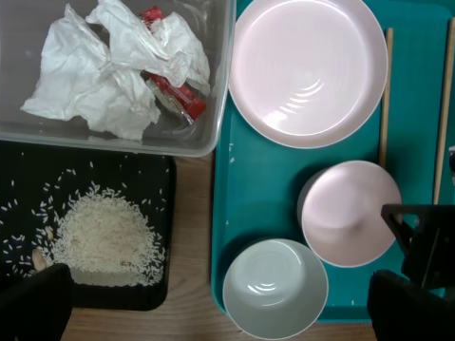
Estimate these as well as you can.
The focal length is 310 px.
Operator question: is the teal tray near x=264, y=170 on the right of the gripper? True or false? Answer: True.
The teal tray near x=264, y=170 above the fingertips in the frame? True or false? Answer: True.
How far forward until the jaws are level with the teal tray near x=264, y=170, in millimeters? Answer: About 269 mm.
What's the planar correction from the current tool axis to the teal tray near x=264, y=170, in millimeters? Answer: 52 mm right, 92 mm down.
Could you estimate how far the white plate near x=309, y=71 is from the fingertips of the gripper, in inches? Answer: About 12.7 in.
